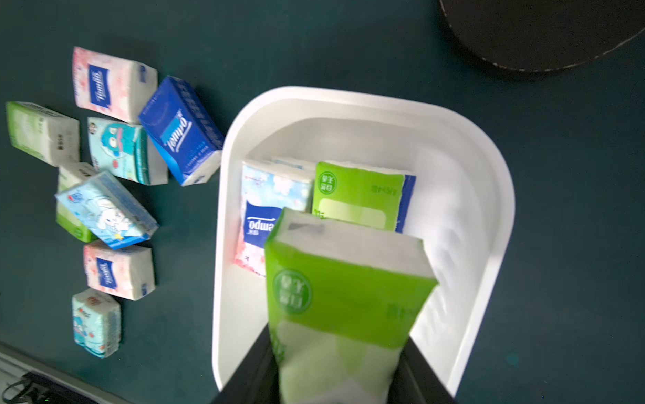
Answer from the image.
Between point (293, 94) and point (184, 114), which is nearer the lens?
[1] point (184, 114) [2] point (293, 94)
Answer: 2
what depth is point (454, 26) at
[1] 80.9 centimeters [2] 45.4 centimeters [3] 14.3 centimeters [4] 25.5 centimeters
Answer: 3
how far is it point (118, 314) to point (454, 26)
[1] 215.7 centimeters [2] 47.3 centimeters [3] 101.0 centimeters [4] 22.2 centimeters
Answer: 2
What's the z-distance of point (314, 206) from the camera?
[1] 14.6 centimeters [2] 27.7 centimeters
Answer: 1
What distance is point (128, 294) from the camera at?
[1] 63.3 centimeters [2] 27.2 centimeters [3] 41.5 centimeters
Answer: 2
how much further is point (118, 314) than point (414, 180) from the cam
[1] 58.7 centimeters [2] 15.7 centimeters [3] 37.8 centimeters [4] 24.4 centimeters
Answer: 2
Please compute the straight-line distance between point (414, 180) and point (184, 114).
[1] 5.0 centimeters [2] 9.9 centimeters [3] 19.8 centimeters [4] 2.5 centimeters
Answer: 3
